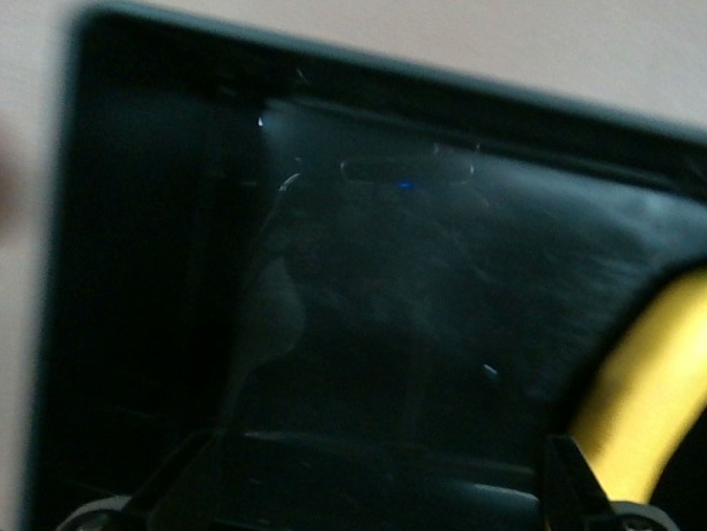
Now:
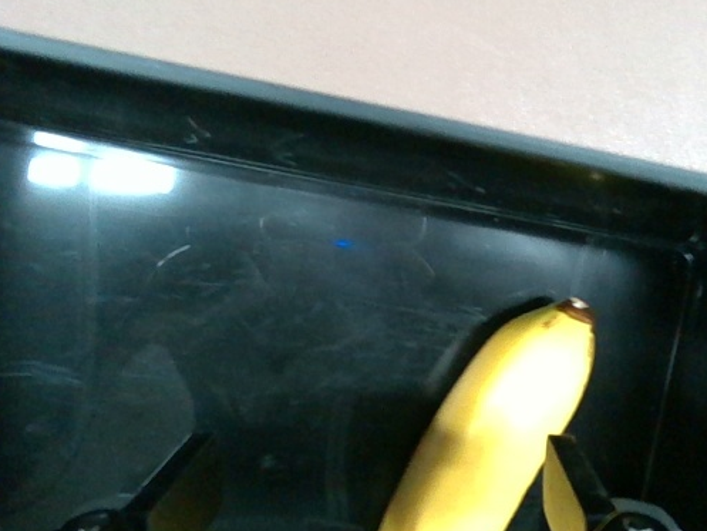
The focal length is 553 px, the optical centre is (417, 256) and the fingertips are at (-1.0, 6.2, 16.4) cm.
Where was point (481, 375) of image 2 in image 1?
[668, 313]
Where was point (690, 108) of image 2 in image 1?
out of view
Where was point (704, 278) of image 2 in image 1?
out of view
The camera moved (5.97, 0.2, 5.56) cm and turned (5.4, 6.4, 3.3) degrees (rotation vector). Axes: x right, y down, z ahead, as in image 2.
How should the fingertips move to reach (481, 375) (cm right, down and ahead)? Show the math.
Same point in image 1: (668, 313)
Lens distortion: small
With the camera's turn undone = (668, 313) rotated by (-5.4, -6.4, -3.3) degrees = (604, 350)
Parallax in x = 604 - 481 = 123 px
Pixels from centre = 604 - 417 = 187 px
Depth = (focal length * move right - pixels from centre * move ahead) / parallax = (553 * 5.97 - 187 * 5.56) / 123 = (3301.41 - 1039.72) / 123 = 2261.69 / 123 = 18.4 cm
Right of the camera = (x - centre x) * depth / focal length = (481 - 417) * 18.4 / 553 = 2.1 cm
Down from the camera = (y - centre y) * depth / focal length = (375 - 256) * 18.4 / 553 = 4.0 cm
Offset = (right, down, depth) - fingertips = (2.1, 4.0, 18.4) - (-1.0, 6.2, 16.4) = (3.1, -2.2, 2.0) cm
Would the fingertips close on that exact spot? no
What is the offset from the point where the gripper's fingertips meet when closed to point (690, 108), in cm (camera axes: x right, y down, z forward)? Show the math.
Same point in image 1: out of view, so can't triangulate
Depth by eye: about 21.2 cm
Right of the camera = (x - centre x) * depth / focal length = (690 - 417) * 21.2 / 553 = 10.5 cm
Down from the camera = (y - centre y) * depth / focal length = (108 - 256) * 21.2 / 553 = -5.7 cm
Offset = (right, down, depth) - fingertips = (10.5, -5.7, 21.2) - (-1.0, 6.2, 16.4) = (11.5, -11.9, 4.8) cm
Would the fingertips close on that exact spot? no
